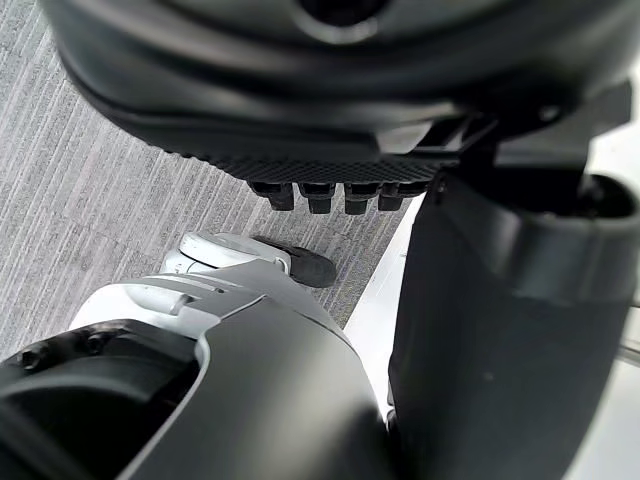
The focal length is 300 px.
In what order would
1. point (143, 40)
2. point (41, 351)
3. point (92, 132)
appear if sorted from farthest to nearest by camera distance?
point (92, 132)
point (41, 351)
point (143, 40)

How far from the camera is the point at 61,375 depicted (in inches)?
2.73

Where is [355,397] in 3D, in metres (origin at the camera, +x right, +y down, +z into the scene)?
(0.006, 0.046, 0.098)

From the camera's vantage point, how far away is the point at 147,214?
0.567m

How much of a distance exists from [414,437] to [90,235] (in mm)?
708

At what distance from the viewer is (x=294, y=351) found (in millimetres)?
114

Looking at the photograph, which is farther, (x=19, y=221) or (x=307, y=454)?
(x=19, y=221)

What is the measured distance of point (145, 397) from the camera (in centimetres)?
6.8

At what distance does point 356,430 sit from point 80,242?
2.297ft

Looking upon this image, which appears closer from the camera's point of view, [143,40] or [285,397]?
[143,40]

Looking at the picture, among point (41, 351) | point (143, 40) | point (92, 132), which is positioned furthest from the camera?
point (92, 132)

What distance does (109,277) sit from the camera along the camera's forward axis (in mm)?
587

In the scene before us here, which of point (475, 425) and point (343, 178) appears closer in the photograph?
point (475, 425)

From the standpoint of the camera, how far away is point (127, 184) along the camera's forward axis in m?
0.555

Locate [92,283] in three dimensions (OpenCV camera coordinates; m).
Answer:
(-0.482, 0.053, 0.585)

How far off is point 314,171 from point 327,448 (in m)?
0.071

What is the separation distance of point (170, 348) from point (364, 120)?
81 millimetres

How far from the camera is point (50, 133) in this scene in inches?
20.93

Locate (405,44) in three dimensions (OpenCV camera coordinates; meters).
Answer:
(0.009, -0.028, 0.039)

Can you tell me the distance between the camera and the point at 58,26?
0.134 feet

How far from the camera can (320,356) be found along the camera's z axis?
0.116 m

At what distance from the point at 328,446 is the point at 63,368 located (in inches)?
2.70

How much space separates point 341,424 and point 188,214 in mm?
577
